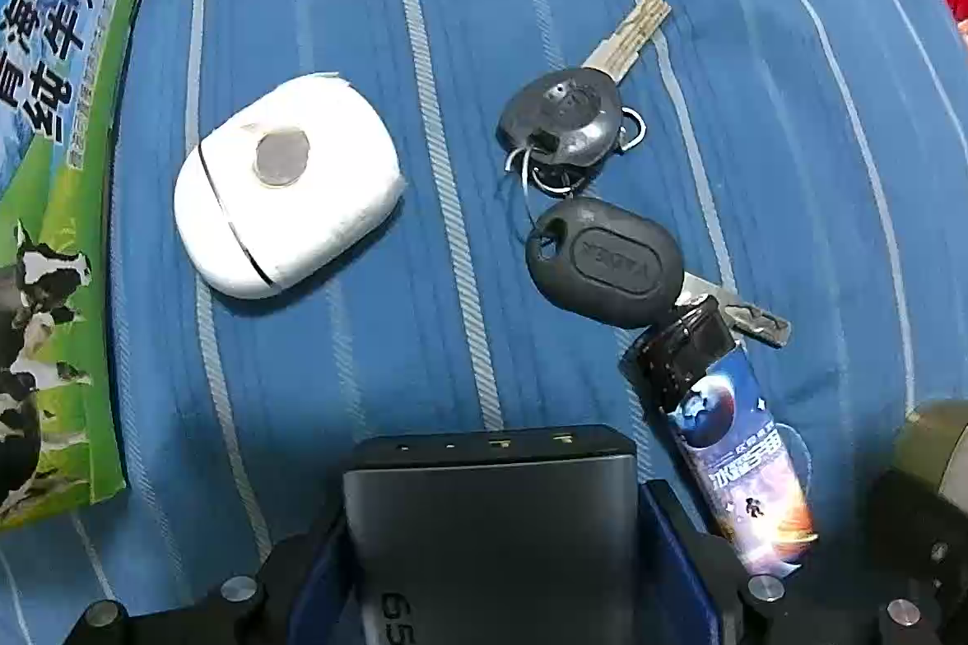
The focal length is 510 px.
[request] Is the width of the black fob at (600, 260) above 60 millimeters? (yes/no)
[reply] No
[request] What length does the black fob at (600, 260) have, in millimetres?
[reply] 42 millimeters
